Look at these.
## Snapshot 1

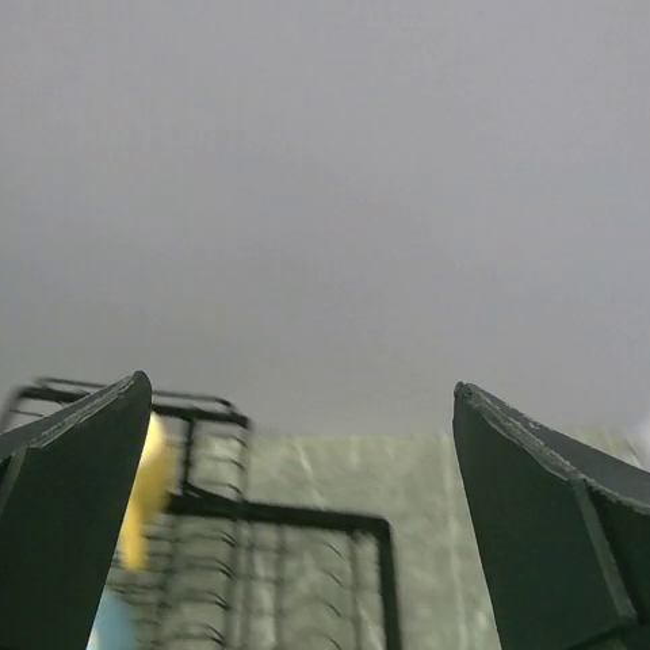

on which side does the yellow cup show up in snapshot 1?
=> left
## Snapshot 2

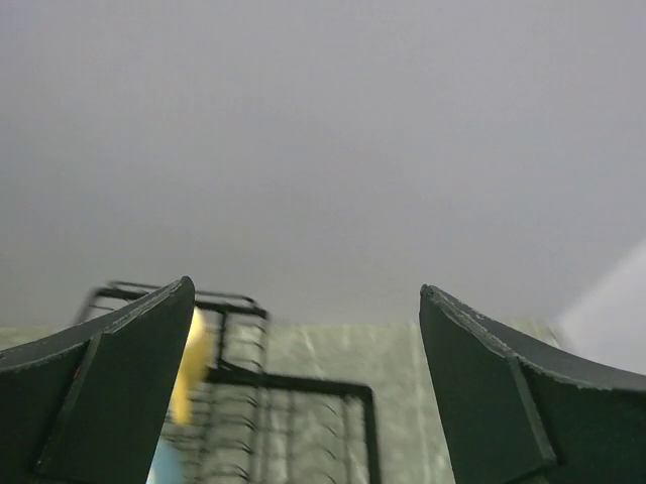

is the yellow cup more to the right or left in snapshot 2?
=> left
